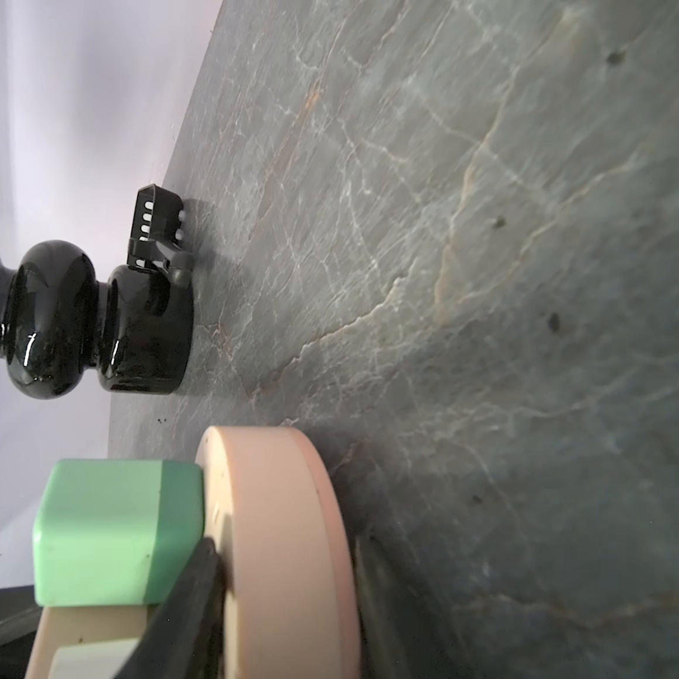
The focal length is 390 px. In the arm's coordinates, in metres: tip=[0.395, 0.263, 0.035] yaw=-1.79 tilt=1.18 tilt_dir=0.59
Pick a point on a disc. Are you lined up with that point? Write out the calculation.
Disc: at (284, 546)
Where the gripper would land, going straight down: (372, 550)
Gap right in the picture ≈ 0.018 m, ignoring height (the point only appears left of the landing spot because of the viewpoint)
Gap up in the picture ≈ 0.008 m
Picture right, in the arm's axes = (cos(yaw), sin(yaw)) = (cos(-1.79), sin(-1.79)) = (-0.217, -0.976)
Picture up, in the arm's axes = (-sin(yaw), cos(yaw)) = (0.976, -0.217)
Move = gap right × picture right + gap up × picture up = 0.018 × (-0.217, -0.976) + 0.008 × (0.976, -0.217) = (0.004, -0.019) m
New position = tip + move = (0.395, 0.263) + (0.004, -0.019) = (0.399, 0.244) m
Length of the move = √(0.004² + (-0.019)²) = 0.019 m
Lined up (within 0.02 m)? 0.019 < 0.02, so yes
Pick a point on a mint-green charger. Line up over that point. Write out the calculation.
Mint-green charger: at (114, 533)
Where the gripper would land, going straight down: (372, 550)
Gap right in the picture ≈ -0.024 m
Gap up in the picture ≈ 0.005 m
Picture right, in the arm's axes = (cos(yaw), sin(yaw)) = (cos(-1.79), sin(-1.79)) = (-0.217, -0.976)
Picture up, in the arm's axes = (-sin(yaw), cos(yaw)) = (0.976, -0.217)
Move = gap right × picture right + gap up × picture up = -0.024 × (-0.217, -0.976) + 0.005 × (0.976, -0.217) = (0.010, 0.022) m
New position = tip + move = (0.395, 0.263) + (0.010, 0.022) = (0.405, 0.285) m
Length of the move = √(0.010² + 0.022²) = 0.024 m
Lined up before the move (within 0.02 m)? 0.024 ≥ 0.02, so no
